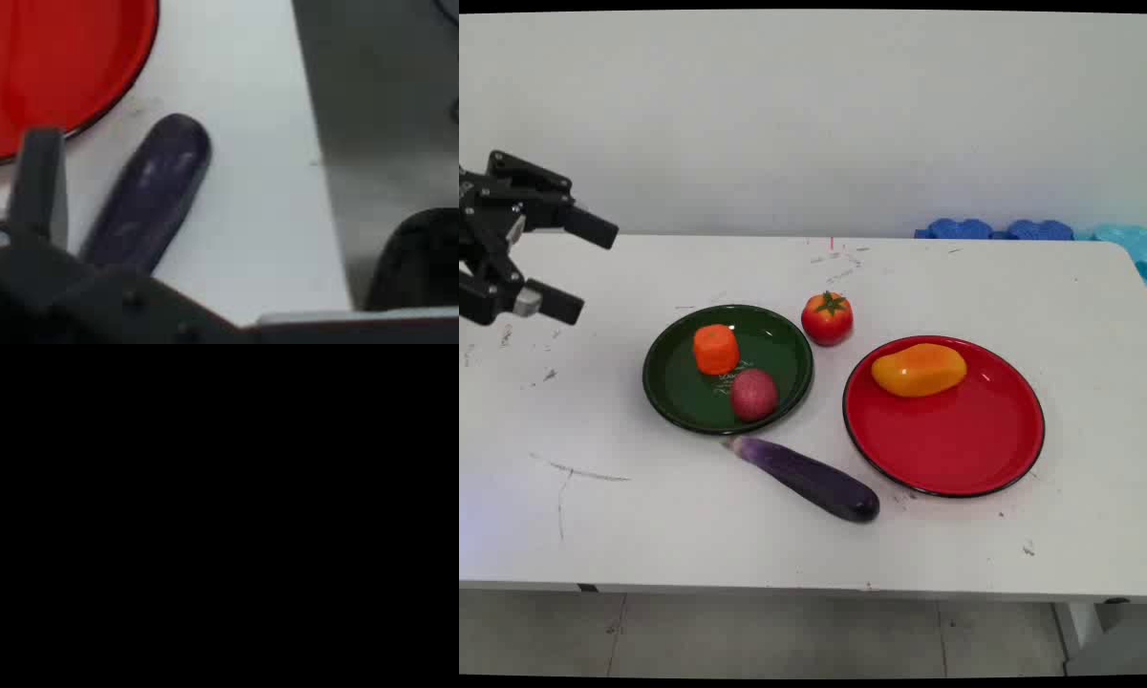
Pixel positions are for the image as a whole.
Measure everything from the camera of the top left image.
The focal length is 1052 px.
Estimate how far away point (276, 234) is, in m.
0.564
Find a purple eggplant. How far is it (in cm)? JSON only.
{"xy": [150, 191], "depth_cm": 53.5}
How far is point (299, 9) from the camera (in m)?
1.447
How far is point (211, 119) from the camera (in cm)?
61.0
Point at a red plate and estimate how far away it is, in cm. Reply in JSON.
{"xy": [20, 9], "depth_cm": 64.9}
